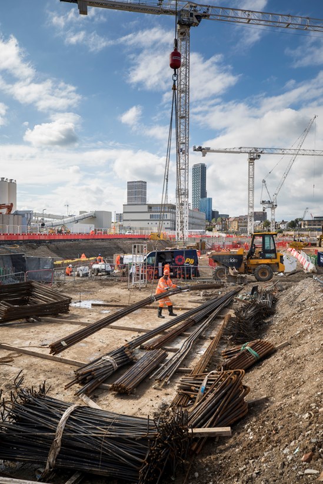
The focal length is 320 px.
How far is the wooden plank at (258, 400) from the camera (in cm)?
456.6
